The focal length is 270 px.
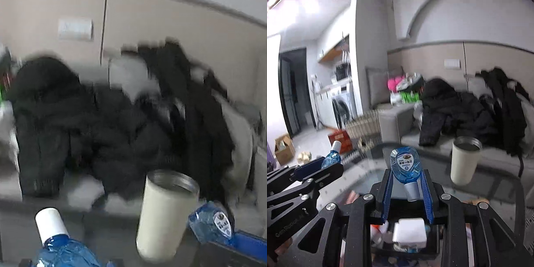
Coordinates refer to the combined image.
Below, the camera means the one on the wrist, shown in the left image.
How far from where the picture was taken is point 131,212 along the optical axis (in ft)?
2.416

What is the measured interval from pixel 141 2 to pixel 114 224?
1.228m

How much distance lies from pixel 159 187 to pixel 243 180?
0.689m

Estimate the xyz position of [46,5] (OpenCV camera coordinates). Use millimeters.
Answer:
(-415, -721, 1288)

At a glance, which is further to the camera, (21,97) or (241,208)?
(21,97)

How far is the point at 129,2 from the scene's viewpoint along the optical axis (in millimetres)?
1330

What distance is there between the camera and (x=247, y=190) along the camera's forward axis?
979mm

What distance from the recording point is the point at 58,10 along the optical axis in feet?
4.272

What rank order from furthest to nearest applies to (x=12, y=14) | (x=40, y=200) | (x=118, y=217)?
1. (x=12, y=14)
2. (x=40, y=200)
3. (x=118, y=217)

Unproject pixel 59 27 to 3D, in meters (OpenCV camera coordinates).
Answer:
(-0.352, -0.581, 1.319)

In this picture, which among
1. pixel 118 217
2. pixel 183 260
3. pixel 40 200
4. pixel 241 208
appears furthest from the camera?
pixel 241 208

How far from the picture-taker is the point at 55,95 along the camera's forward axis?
1.026 metres

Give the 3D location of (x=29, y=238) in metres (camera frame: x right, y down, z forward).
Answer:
(-0.176, 0.177, 0.409)

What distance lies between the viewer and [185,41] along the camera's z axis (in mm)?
1392

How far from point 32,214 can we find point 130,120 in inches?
20.56

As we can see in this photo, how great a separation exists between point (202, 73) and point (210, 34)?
31.6 cm

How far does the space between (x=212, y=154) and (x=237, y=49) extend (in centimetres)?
89.8

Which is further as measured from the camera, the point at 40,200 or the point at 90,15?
the point at 90,15

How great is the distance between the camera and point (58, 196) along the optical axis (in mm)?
718

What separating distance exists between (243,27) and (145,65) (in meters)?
0.749

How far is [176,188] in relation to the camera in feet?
1.315

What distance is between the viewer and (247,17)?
139.1 centimetres
